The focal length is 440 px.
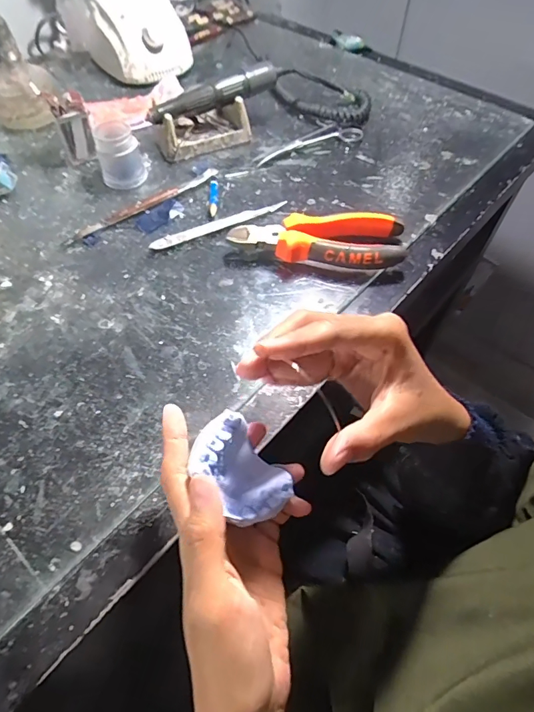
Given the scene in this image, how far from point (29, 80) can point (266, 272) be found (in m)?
0.366

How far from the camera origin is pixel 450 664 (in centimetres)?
22.7

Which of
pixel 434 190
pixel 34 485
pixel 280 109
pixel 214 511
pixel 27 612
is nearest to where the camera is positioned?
pixel 214 511

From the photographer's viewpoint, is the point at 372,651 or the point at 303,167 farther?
the point at 303,167

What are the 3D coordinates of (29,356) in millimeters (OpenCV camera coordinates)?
(-181, 0, 333)

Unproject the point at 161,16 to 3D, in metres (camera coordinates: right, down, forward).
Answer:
(-0.128, -0.412, 0.530)

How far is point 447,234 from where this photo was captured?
0.414m

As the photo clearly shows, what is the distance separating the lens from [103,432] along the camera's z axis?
300mm

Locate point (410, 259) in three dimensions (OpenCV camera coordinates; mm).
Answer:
(130, -87, 395)

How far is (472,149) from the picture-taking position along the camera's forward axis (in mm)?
486

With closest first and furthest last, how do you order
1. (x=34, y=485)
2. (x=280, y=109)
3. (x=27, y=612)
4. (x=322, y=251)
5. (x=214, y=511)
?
(x=214, y=511), (x=27, y=612), (x=34, y=485), (x=322, y=251), (x=280, y=109)

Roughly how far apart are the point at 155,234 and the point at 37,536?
0.267 meters

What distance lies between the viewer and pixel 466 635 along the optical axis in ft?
0.768

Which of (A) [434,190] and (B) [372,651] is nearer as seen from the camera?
(B) [372,651]

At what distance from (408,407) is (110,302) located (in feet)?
0.830

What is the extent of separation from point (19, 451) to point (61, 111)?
0.332m

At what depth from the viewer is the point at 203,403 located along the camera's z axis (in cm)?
31.3

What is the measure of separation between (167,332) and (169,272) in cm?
6.6

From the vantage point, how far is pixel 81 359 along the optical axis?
332mm

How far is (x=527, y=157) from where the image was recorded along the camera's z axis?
1.601 ft

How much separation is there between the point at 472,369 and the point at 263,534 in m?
0.979

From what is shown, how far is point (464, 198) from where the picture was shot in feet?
1.453

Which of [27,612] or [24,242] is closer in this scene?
[27,612]
